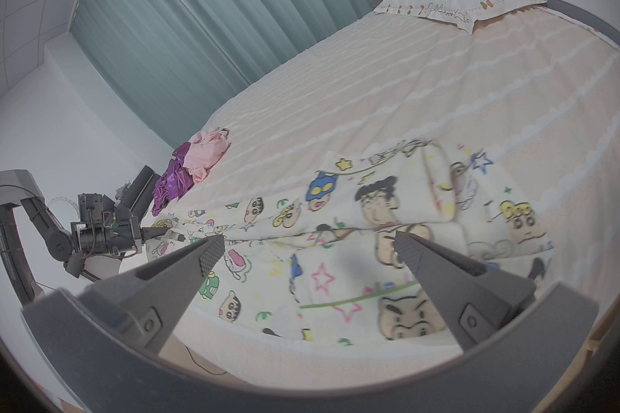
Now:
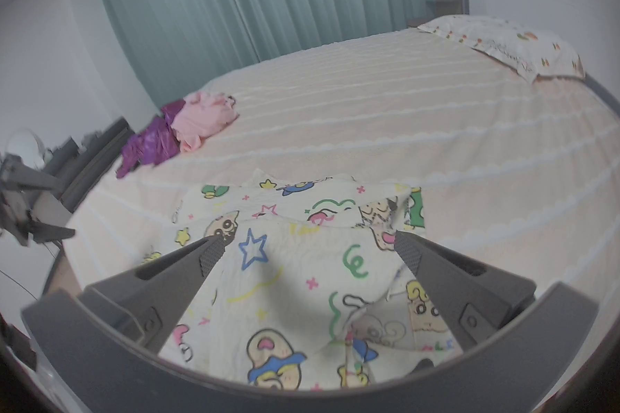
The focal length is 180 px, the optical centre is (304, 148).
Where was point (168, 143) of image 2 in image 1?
[184, 179]
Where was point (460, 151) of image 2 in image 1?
[366, 135]
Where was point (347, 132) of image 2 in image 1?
[292, 140]
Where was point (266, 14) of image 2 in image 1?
[242, 41]
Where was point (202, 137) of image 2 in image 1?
[206, 168]
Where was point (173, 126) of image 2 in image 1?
[184, 165]
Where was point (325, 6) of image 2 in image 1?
[290, 17]
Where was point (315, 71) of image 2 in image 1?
[285, 87]
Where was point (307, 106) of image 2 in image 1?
[272, 125]
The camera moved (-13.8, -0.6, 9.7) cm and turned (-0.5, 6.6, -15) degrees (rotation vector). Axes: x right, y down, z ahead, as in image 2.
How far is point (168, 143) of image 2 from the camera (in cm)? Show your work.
Same point in image 1: (184, 179)
Lens distortion: too large to triangulate
Depth by eye ≈ 41.9 cm
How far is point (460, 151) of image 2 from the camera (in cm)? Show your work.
Same point in image 1: (366, 135)
Lens distortion: too large to triangulate
Depth by eye ≈ 19.3 cm
